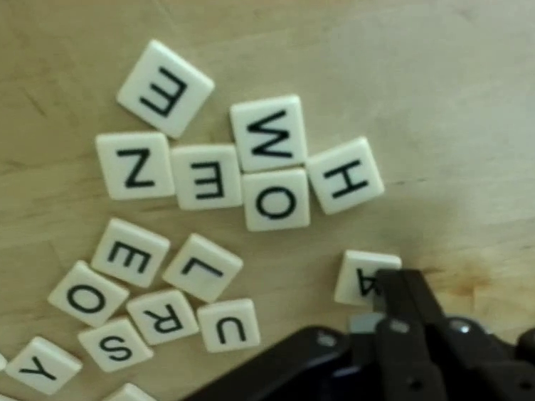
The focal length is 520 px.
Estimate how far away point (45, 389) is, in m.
0.183
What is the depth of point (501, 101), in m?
0.145
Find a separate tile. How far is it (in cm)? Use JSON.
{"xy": [267, 120], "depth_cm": 13.8}
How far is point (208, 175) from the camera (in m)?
0.146
